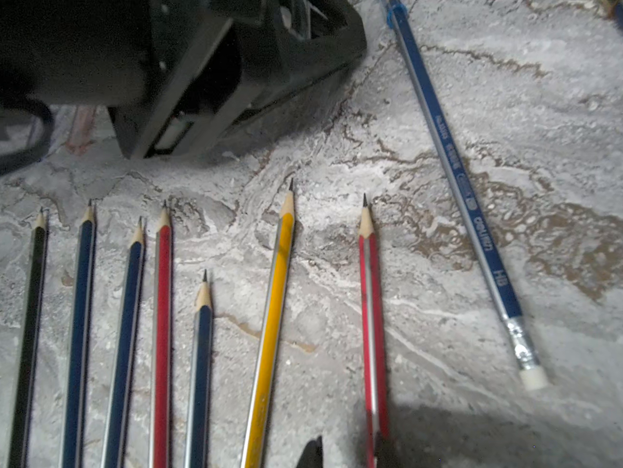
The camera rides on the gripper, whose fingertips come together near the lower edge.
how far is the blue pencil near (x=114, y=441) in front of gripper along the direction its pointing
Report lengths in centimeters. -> 3.5
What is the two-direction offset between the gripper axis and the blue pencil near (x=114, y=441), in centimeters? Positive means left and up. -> 10.7, -3.9
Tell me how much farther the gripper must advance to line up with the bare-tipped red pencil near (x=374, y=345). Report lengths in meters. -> 0.032
